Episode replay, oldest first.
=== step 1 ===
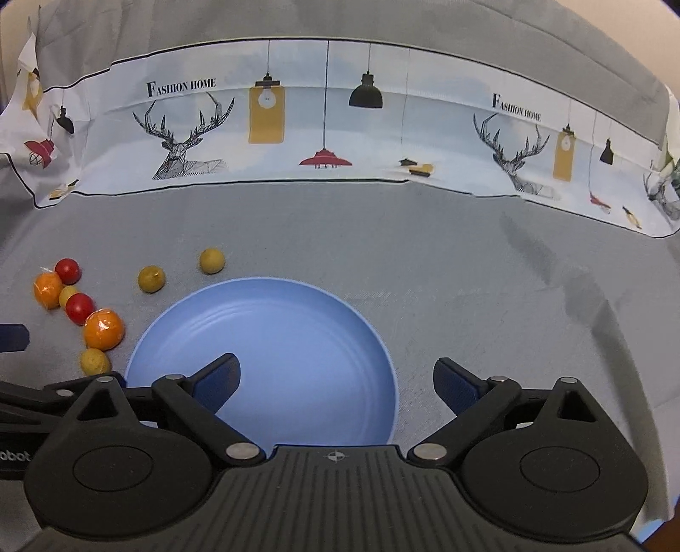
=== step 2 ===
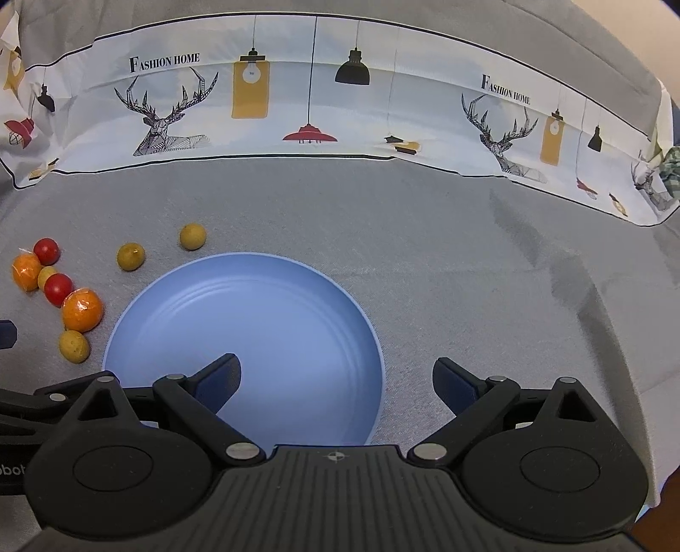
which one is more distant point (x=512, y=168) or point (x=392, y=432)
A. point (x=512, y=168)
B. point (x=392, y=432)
A
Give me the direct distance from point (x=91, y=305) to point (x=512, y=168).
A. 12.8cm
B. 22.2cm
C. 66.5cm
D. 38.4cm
C
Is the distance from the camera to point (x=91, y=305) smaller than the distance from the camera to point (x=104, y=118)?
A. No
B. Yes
B
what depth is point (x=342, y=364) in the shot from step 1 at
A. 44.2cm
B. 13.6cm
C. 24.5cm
C
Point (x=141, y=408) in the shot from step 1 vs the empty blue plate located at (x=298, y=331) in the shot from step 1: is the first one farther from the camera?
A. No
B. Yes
A
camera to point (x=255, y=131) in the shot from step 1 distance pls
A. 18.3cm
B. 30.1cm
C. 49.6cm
C
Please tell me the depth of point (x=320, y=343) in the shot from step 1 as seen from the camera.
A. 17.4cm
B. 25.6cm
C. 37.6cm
B
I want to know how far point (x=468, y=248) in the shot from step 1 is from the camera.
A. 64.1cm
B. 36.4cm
B
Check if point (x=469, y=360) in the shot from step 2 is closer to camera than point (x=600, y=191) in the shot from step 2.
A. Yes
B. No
A
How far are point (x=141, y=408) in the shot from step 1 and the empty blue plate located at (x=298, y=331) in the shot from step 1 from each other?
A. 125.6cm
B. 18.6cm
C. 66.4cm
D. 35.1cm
B
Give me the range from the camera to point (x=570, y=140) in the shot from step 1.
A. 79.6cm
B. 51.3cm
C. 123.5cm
B
